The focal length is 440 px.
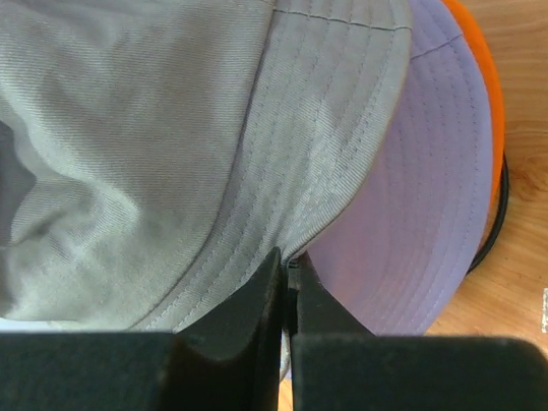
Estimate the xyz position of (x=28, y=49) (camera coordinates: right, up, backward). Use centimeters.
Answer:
(-6.5, 4.2, -12.1)

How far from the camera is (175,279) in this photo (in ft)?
0.461

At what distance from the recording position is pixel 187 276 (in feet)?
0.464

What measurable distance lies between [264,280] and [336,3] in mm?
92

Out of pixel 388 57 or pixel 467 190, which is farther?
pixel 467 190

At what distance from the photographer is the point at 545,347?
0.781 ft

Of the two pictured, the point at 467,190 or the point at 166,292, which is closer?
the point at 166,292

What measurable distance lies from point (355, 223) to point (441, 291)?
6.6 cm

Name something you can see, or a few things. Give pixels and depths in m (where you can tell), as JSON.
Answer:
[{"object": "black wire stand", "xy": [497, 217]}, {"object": "lavender brim", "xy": [410, 195], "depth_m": 0.165}, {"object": "orange brim", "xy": [492, 87]}]

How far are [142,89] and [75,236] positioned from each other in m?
0.050

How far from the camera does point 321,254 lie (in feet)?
0.501

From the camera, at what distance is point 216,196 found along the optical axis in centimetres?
13.7

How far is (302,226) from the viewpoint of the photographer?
0.444ft

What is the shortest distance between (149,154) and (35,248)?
0.051 m

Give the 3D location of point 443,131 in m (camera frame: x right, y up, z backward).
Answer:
(0.065, 0.028, -0.162)

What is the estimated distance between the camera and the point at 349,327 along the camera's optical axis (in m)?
0.083

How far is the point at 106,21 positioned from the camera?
0.127 m
